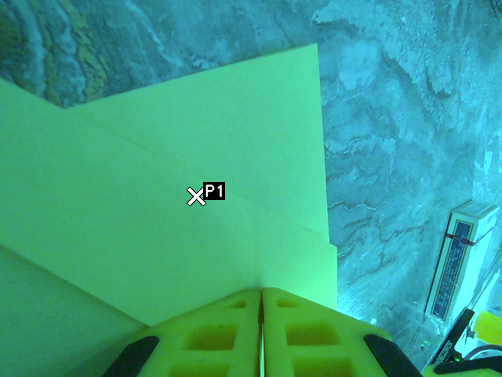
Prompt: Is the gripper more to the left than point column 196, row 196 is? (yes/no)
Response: No.

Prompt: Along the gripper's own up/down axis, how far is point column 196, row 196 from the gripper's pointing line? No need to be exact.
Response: 0.04 m up.

